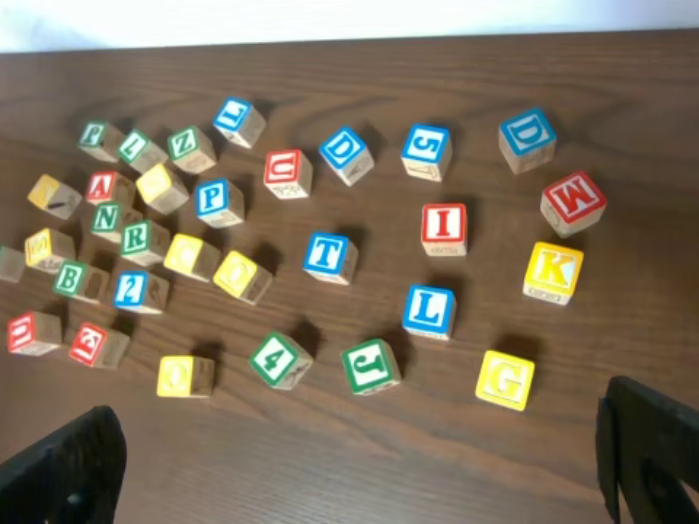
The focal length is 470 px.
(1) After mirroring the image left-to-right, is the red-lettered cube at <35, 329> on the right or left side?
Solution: right
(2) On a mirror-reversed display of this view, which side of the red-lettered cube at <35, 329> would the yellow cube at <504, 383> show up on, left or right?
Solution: left
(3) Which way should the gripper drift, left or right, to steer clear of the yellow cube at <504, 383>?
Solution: left
